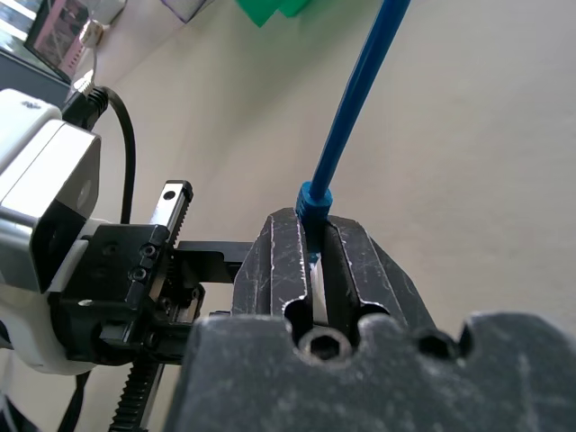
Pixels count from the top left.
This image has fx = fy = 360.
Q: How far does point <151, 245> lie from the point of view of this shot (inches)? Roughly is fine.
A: Approximately 5 inches.
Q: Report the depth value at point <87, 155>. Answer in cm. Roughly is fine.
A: Approximately 10 centimetres.
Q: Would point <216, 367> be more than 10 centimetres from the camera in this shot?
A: No.
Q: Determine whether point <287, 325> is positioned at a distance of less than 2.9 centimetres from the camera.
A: No.
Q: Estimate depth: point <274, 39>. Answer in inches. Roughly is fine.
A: Approximately 9 inches.
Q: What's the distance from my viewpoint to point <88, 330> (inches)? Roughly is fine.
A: Approximately 5 inches.
